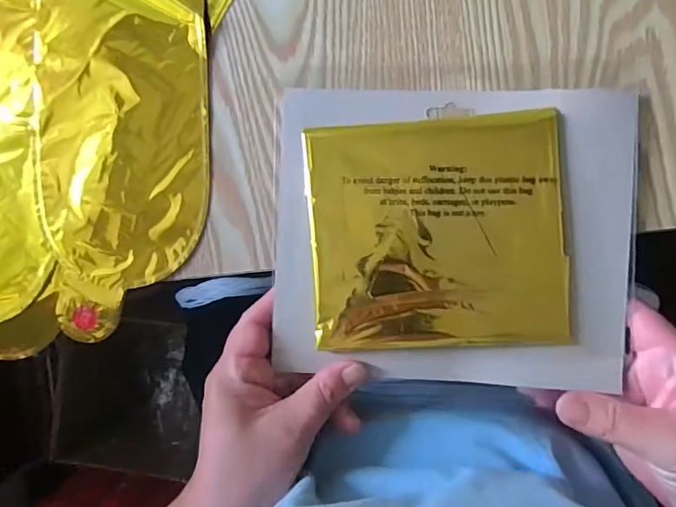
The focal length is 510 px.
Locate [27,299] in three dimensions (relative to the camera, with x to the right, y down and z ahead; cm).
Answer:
(-19.3, 2.8, 31.2)

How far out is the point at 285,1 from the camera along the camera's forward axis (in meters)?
0.30

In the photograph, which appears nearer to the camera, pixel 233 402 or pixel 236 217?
pixel 233 402

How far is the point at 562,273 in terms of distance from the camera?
0.28m

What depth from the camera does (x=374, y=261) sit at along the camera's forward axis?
286 millimetres

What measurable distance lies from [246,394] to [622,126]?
24.8cm

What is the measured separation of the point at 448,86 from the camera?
0.29 m

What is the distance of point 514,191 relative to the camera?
0.28 metres

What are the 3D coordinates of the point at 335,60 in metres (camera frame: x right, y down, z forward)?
(-0.001, -0.112, 0.296)

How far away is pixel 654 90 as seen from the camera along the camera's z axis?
11.18 inches

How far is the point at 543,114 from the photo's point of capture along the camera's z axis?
279mm

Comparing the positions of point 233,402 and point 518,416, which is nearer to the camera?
point 233,402

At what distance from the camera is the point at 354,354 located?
11.51 inches

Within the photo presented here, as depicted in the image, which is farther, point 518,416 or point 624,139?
point 518,416

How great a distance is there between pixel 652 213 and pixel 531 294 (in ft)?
0.27

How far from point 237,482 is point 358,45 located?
0.816 ft

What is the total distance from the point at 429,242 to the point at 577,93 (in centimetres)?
11.6

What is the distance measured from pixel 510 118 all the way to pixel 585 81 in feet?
0.15

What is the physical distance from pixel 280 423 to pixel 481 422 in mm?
119

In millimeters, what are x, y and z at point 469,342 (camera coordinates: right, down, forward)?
(75, 51, 295)

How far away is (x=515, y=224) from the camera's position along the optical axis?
0.920 feet
